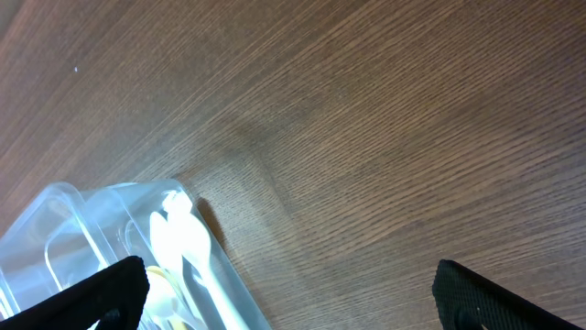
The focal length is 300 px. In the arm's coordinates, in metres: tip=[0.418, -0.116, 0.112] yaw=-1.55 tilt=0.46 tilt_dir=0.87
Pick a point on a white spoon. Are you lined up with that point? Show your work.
White spoon: at (189, 232)
Where the gripper would land: (352, 192)
Gap right in the picture ≈ -0.140 m
Gap up in the picture ≈ -0.048 m
Picture right, in the arm's axes = (cos(yaw), sin(yaw)) = (cos(-1.55), sin(-1.55)) = (0.021, -1.000)
Picture up, in the arm's axes = (-sin(yaw), cos(yaw)) = (1.000, 0.021)
Move = gap right × picture right + gap up × picture up = -0.140 × (0.021, -1.000) + (-0.048) × (1.000, 0.021) = (-0.051, 0.139) m
New position = tip + move = (0.418, -0.116) + (-0.051, 0.139) = (0.367, 0.023) m
Distance to move = √((-0.051)² + 0.139²) = 0.148 m
Lined up (within 0.02 m)? 0.148 ≥ 0.02, so no
